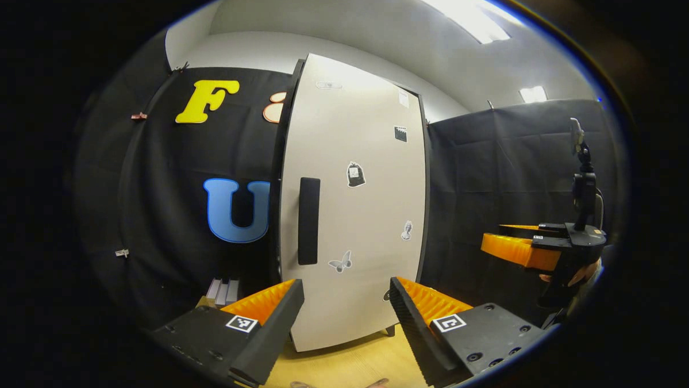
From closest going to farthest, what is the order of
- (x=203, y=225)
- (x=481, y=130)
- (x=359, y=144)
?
1. (x=359, y=144)
2. (x=203, y=225)
3. (x=481, y=130)

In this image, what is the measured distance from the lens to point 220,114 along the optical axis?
2.118ft

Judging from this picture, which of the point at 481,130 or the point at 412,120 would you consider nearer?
the point at 412,120

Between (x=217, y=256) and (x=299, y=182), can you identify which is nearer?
(x=299, y=182)

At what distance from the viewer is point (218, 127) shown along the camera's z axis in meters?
0.645

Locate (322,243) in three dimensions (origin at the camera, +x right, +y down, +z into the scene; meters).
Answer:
(-0.037, 0.093, 0.292)

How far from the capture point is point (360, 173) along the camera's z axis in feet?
1.105

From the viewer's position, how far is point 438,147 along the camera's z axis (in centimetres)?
129.9

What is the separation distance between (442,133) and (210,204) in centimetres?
163.0

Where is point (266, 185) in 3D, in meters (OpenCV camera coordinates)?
(-0.340, -0.040, 0.749)

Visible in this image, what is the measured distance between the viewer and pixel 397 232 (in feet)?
1.247

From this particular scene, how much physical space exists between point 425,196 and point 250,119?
817 mm

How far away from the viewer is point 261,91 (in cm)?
74.3

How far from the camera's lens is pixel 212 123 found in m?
0.628

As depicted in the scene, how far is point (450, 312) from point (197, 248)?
882 millimetres

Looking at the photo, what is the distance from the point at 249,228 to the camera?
2.304 feet

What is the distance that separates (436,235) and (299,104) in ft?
4.168

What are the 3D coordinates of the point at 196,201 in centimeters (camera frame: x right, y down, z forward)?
(-62.8, 3.5, 59.3)

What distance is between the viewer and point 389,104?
397 millimetres

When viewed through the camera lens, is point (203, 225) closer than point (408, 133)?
No

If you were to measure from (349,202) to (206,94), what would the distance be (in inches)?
37.69

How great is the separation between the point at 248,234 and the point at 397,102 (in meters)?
0.781

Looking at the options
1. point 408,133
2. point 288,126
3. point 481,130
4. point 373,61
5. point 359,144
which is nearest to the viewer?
point 288,126
